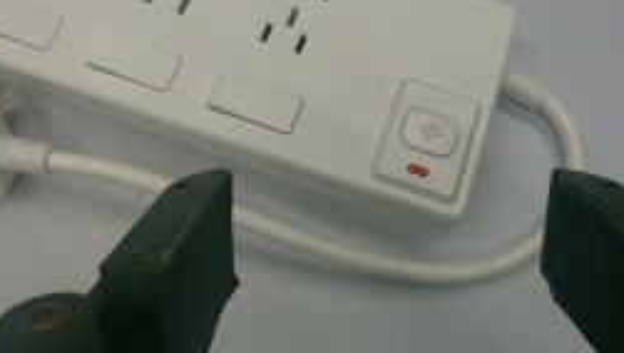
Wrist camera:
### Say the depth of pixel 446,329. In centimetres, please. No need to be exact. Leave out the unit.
18

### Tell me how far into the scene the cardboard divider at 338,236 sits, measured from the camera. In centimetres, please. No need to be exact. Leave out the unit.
No cardboard divider in this image.

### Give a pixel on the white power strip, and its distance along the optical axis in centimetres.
187,36, 19 cm

